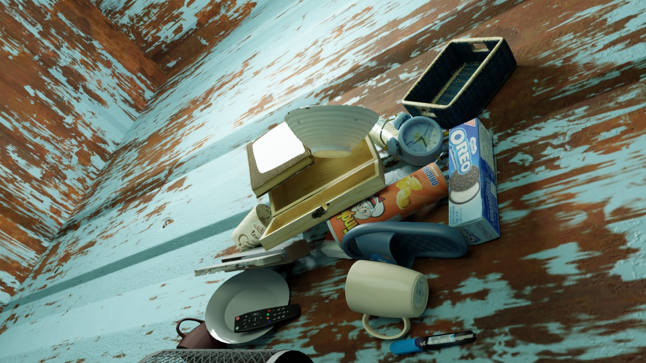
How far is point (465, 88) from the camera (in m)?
0.90
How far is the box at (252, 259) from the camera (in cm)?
95.0
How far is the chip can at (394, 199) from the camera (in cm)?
80.4
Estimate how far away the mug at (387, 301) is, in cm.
69.2
